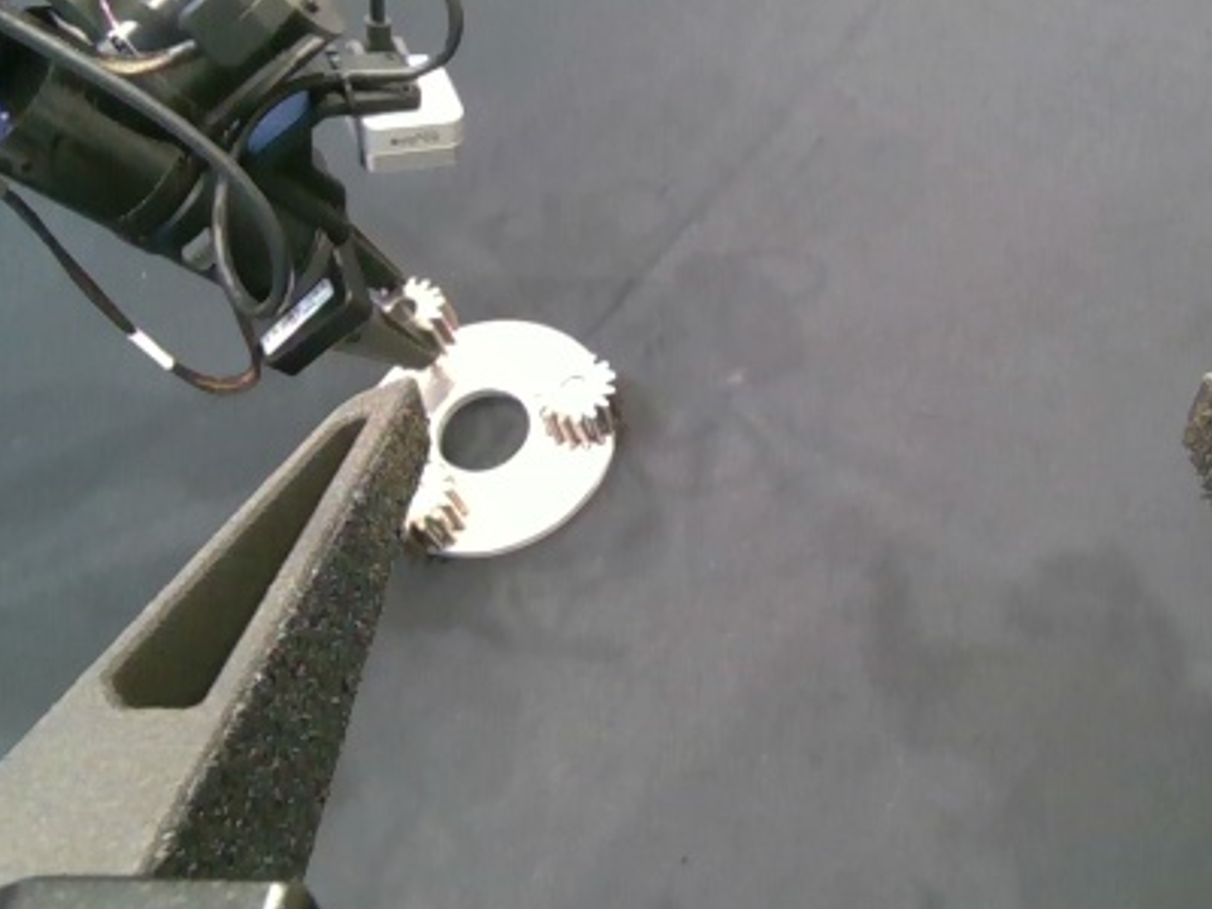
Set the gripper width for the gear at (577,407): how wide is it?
37mm wide.
